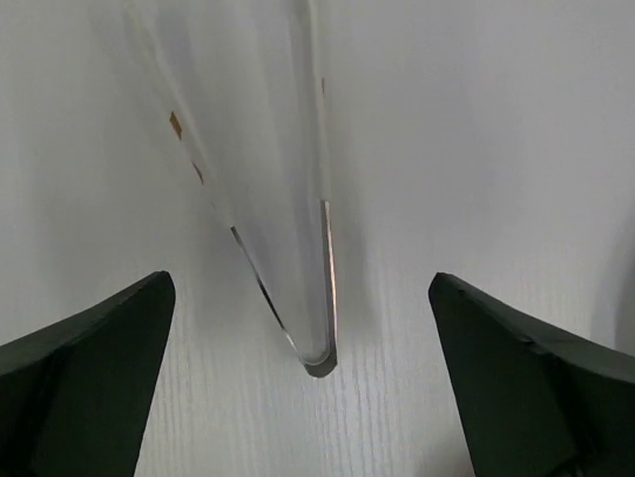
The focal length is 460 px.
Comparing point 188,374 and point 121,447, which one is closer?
point 121,447

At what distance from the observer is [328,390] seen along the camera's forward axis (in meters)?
0.221

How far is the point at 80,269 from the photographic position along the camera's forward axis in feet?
0.684

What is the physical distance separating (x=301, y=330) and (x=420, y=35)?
156 mm

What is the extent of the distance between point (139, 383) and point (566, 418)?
0.099 m

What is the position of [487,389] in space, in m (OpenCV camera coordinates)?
(0.040, 0.036, 0.109)

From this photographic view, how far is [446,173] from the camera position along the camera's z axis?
0.740 feet

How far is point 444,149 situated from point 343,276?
8.0cm

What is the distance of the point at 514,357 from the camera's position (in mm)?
95

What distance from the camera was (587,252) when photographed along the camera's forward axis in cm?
23.4

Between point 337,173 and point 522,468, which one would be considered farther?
point 337,173

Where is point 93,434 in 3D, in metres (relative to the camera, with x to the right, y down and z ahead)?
(-0.047, 0.041, 0.095)

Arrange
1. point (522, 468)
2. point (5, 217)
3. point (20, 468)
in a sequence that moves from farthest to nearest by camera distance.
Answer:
point (5, 217) → point (522, 468) → point (20, 468)

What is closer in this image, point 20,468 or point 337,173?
point 20,468

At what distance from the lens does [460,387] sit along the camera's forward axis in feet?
0.420

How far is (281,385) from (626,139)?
0.215 m

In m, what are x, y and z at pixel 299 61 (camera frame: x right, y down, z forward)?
(-0.008, -0.085, 0.218)

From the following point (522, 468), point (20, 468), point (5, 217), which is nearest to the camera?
point (20, 468)

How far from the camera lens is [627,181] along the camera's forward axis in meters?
0.235

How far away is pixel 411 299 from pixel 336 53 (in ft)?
0.409

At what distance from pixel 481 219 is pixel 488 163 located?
0.091 ft

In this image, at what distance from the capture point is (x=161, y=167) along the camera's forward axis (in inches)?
8.32

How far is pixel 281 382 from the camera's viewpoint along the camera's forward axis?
0.219 meters
